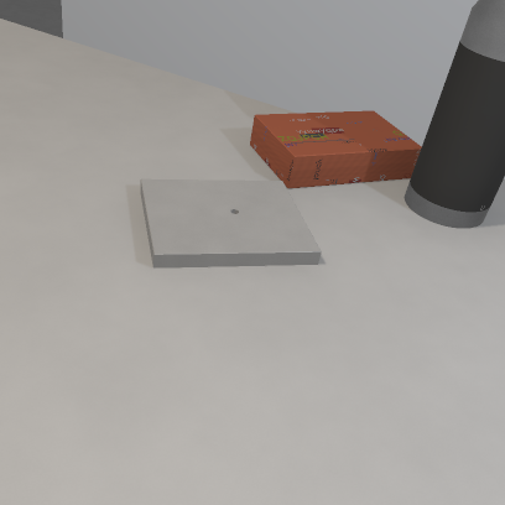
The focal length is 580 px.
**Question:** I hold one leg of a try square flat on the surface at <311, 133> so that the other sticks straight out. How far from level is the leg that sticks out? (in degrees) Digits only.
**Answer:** 90

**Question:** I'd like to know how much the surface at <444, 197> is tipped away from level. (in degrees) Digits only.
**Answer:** 90

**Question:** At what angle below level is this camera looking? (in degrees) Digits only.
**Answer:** 34

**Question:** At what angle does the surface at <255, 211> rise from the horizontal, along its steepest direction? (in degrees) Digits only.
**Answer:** 0

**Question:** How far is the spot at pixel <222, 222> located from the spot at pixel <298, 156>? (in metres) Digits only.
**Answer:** 0.099

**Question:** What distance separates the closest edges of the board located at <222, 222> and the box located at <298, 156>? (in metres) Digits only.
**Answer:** 0.010

